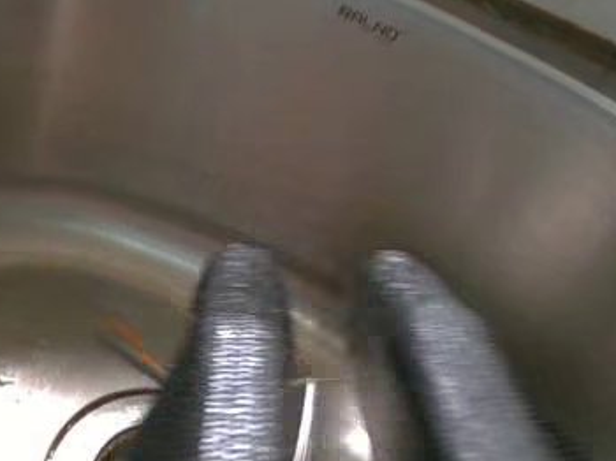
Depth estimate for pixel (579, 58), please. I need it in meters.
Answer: 0.343 meters.
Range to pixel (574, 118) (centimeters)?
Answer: 32.5 centimeters.
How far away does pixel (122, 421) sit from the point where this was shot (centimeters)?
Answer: 36.5 centimeters.
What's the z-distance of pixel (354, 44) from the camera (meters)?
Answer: 0.337 meters.
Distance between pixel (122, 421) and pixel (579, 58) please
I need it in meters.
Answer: 0.287 meters.
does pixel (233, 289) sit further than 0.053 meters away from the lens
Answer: Yep.
